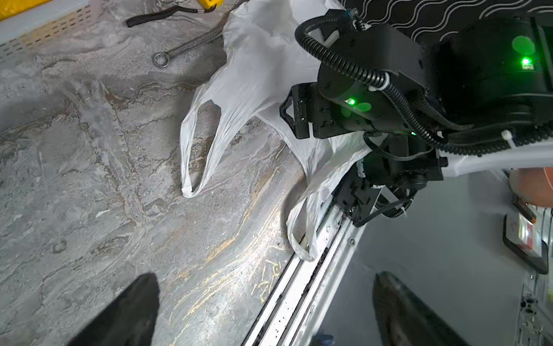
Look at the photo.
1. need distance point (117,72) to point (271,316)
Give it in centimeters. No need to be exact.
~39 cm.
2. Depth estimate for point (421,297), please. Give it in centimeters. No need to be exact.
~51 cm.
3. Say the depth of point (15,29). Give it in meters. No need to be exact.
~0.22 m.
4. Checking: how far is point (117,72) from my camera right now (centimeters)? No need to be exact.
~35 cm.
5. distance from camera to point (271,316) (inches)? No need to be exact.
~16 in.
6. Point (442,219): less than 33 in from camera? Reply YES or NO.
YES.
